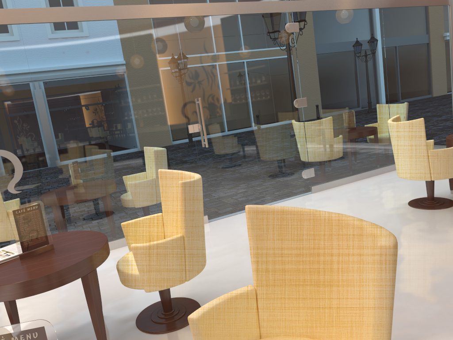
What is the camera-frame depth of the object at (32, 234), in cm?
248.5
